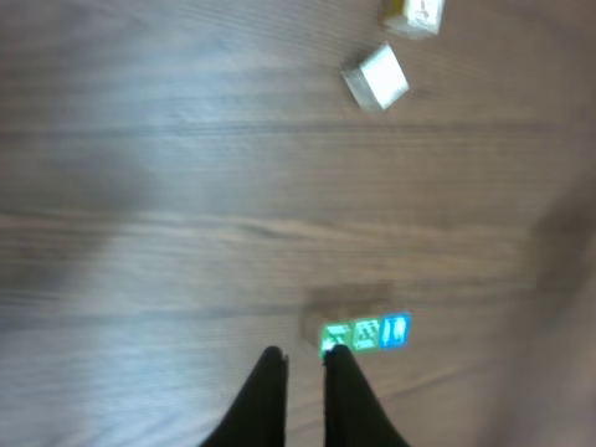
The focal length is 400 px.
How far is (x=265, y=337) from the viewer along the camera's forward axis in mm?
338

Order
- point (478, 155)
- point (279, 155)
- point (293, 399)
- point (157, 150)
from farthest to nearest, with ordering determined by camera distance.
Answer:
point (478, 155), point (293, 399), point (279, 155), point (157, 150)

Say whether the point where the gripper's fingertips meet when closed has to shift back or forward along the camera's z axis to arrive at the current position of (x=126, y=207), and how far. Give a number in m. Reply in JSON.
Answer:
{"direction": "forward", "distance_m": 0.171}

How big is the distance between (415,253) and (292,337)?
0.143 m

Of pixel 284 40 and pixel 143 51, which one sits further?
pixel 284 40

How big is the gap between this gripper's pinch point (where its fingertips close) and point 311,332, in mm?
270

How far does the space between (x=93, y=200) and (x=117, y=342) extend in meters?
0.102

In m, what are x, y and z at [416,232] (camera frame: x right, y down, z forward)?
(0.113, 0.009, 0.385)

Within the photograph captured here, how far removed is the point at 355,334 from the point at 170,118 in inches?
8.79

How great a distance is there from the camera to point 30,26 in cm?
22.2

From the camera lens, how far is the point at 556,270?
1.657 ft

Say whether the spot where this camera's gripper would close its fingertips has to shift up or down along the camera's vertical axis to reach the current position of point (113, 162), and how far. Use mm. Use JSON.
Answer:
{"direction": "up", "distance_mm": 73}

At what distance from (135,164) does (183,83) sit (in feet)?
0.200

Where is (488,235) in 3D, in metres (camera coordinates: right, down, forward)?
(0.205, 0.013, 0.431)

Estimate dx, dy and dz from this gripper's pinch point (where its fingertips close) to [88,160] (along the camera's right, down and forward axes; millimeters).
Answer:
(-129, -73, 155)

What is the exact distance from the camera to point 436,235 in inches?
15.64

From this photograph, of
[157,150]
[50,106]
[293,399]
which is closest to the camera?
[50,106]

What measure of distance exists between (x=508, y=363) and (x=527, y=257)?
14.1cm

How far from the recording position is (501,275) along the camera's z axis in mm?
456

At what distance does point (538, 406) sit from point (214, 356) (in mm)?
497

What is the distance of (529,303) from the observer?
0.494 m

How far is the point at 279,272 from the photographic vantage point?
1.081ft

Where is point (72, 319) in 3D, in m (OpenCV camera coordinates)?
(-0.150, 0.064, 0.268)

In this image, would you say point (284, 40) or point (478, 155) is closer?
point (284, 40)

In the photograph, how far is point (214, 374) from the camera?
0.325 m

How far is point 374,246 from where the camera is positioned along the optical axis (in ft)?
1.200
